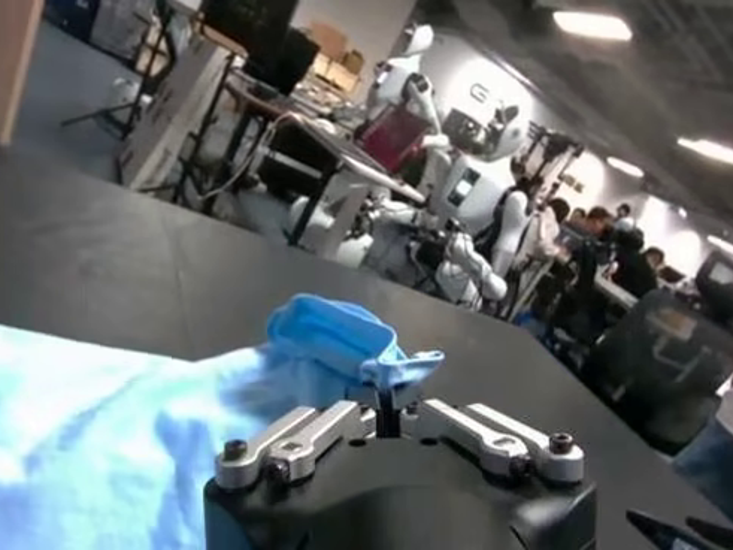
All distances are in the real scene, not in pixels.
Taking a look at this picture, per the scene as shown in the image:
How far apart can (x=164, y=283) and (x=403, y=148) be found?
1.521m

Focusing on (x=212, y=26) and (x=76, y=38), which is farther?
(x=76, y=38)

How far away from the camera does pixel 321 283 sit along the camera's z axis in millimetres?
580

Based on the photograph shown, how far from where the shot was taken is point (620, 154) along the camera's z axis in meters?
6.265

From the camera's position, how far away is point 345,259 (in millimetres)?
3100

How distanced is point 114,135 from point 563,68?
5.380m

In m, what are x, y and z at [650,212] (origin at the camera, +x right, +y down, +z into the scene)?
(3.253, -0.710, 5.613)

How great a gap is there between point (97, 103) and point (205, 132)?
1.963 meters

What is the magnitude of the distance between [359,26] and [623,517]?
7.044 m

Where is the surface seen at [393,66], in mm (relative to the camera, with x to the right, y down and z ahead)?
(155, -1211, 2851)

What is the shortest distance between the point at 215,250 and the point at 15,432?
0.299 metres

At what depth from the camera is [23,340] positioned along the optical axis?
274mm

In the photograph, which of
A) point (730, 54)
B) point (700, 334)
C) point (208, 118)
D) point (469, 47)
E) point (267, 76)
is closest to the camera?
point (700, 334)

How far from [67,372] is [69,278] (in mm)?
104

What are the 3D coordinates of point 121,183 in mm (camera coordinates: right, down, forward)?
(-1272, -476, 2526)

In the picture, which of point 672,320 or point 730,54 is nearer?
point 672,320

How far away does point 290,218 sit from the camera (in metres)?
3.222

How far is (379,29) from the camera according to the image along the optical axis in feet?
21.652

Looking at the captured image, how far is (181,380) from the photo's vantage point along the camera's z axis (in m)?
0.306

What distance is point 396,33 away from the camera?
6.644m

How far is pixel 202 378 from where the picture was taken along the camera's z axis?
315 mm

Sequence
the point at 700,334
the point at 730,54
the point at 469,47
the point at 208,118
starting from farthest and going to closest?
the point at 469,47, the point at 730,54, the point at 208,118, the point at 700,334
